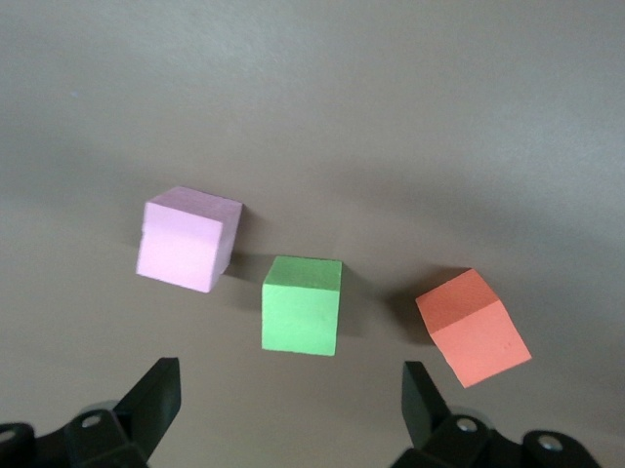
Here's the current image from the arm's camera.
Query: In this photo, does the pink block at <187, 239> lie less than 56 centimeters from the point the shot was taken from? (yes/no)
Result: Yes.
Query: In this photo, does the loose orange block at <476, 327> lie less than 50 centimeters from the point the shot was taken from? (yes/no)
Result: Yes.
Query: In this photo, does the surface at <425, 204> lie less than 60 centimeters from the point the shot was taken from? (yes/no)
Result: Yes.
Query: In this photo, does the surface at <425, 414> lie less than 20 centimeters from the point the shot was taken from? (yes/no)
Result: Yes.
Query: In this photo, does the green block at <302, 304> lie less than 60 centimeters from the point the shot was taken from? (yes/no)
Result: Yes.
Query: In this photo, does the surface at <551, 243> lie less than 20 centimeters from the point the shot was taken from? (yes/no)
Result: No.
